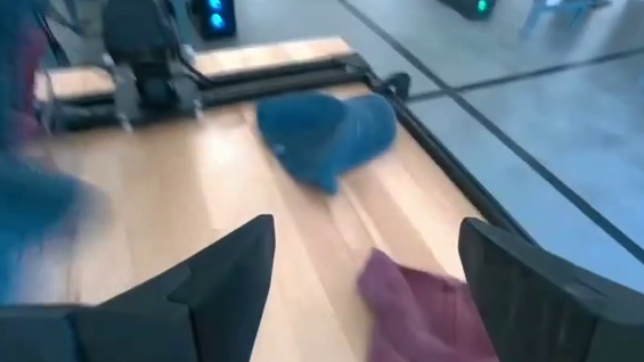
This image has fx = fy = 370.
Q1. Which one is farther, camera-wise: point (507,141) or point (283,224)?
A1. point (507,141)

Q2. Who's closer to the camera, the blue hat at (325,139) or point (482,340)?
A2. point (482,340)

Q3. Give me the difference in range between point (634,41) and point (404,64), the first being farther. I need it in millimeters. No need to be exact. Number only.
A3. 604

